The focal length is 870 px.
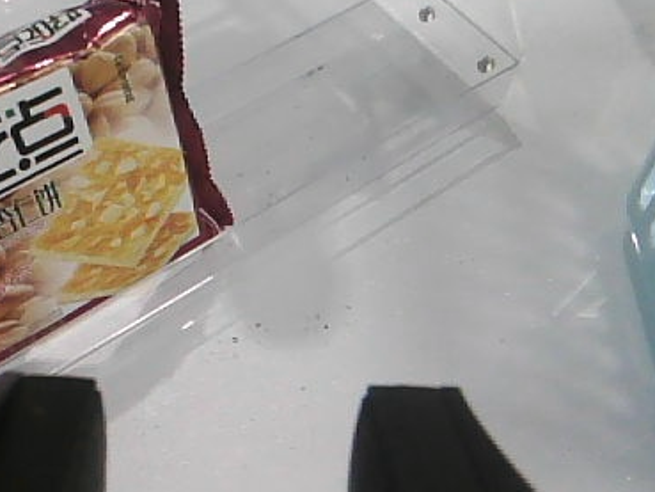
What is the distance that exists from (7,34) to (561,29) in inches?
12.73

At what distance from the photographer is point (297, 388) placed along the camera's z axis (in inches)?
14.51

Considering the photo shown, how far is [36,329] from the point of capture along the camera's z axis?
338 mm

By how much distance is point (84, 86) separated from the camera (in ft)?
0.970

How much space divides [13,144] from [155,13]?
2.76 inches

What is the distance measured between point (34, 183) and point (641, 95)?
1.086ft

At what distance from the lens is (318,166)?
0.435m

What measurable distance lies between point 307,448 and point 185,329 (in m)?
0.074

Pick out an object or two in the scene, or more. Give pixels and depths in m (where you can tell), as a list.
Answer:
- maroon biscuit packet [9, 190]: 0.295 m
- clear acrylic shelf [377, 47]

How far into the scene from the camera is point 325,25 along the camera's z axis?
0.489 meters

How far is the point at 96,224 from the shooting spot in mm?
330

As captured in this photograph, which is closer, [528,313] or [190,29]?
[528,313]

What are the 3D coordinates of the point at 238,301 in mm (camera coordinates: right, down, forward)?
(-40, 25, 388)

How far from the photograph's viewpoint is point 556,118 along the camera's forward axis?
0.469 metres

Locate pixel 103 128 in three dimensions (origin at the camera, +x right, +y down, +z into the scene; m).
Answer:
(-0.081, -0.043, 0.310)

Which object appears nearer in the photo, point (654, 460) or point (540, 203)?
point (654, 460)

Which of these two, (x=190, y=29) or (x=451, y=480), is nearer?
(x=451, y=480)

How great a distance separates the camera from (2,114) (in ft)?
0.920
